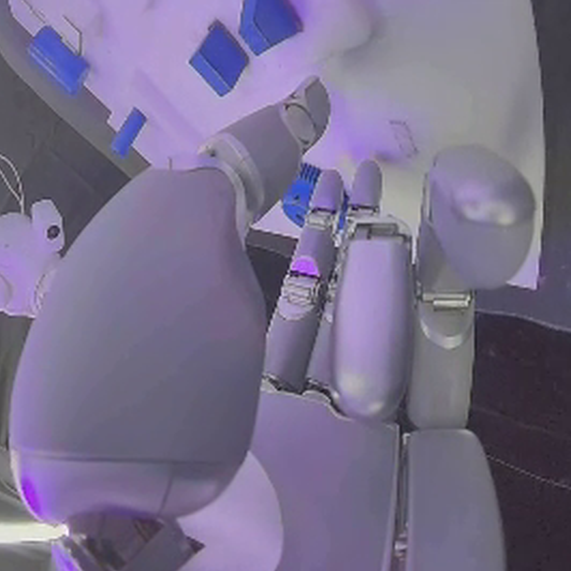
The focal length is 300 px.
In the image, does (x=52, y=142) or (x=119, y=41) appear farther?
(x=52, y=142)

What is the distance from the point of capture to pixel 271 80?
121mm

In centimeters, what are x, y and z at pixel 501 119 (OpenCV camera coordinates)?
(8.1, -4.4, 8.4)

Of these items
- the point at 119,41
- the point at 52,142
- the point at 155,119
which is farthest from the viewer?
the point at 52,142

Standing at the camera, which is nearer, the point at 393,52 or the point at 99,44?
the point at 393,52

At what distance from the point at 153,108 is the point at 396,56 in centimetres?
19.7

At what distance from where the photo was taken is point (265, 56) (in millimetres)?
108

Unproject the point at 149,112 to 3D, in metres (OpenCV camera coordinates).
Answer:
(-0.117, -0.117, 0.212)

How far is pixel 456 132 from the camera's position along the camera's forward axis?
0.334 feet

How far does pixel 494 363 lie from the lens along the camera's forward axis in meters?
0.576

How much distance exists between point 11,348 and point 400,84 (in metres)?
1.400

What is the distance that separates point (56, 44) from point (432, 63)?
0.310 m

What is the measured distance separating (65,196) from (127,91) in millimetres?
1026

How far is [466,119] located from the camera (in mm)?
94

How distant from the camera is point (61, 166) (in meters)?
0.892

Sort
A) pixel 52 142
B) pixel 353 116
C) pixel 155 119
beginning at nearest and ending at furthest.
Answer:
1. pixel 353 116
2. pixel 155 119
3. pixel 52 142

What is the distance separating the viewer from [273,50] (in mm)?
103

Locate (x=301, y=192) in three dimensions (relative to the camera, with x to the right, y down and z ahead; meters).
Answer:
(0.011, -0.046, 0.178)

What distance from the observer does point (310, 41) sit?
93mm

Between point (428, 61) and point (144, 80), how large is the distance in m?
0.201

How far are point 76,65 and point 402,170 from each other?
0.295 metres

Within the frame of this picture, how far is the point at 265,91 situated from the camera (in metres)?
0.131
